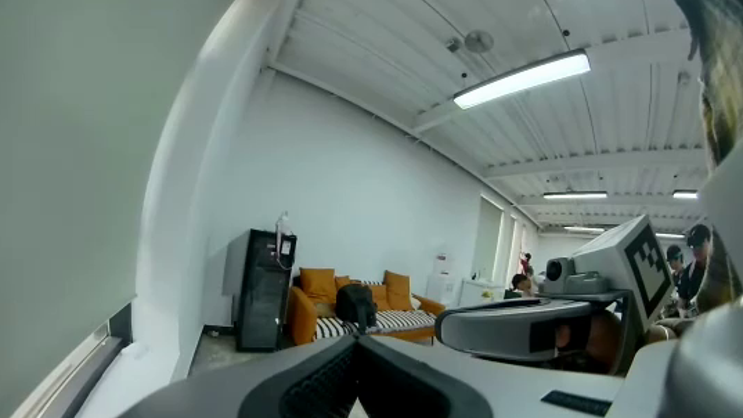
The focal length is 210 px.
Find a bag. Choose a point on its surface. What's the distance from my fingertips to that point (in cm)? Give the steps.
Where the fingertips would meet: pixel (364, 331), depth ≈ 11.0 cm
Bag: pixel (353, 305), depth ≈ 167.8 cm
Ahead = object depth - fingertip depth = 167.8 - 11.0 = 156.8 cm
Right of the fingertips ≈ 1.7 cm
Down from the fingertips ≈ 52.9 cm
Total distance = √(ahead² + right² + down²) = √(156.8² + 1.7² + 52.9²) = 165.5 cm
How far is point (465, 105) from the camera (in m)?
1.589
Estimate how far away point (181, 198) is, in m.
0.756
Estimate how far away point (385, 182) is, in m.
2.444
